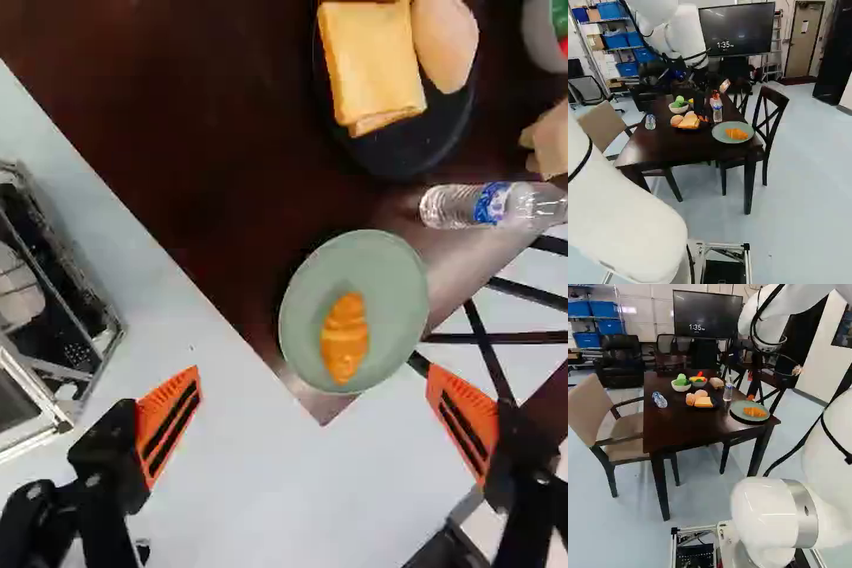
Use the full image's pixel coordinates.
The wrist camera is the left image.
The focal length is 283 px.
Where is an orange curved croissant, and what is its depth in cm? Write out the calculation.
Position in the image: (344, 336)
Endpoints: (343, 296), (343, 384)
Size in pixels = 384 - 296 = 88 px
True size: about 13.5 cm
Distance = focal length * true size / size in pixels = 283 * 13.5 / 88 = 43.4 cm
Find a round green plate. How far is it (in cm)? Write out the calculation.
Position in the image: (386, 263)
Endpoints: (308, 383), (399, 238)
Size in pixels = sqrt((399 - 308)^2 + (383 - 238)^2) = 171 px
True size: about 25.3 cm
Distance = focal length * true size / size in pixels = 283 * 25.3 / 171 = 41.9 cm
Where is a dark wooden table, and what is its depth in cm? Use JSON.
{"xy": [158, 155], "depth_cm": 29.0}
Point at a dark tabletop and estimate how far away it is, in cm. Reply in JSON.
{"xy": [194, 143], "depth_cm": 30.0}
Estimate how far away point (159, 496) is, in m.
1.260
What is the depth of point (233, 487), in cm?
139.2
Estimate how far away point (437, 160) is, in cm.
39.9
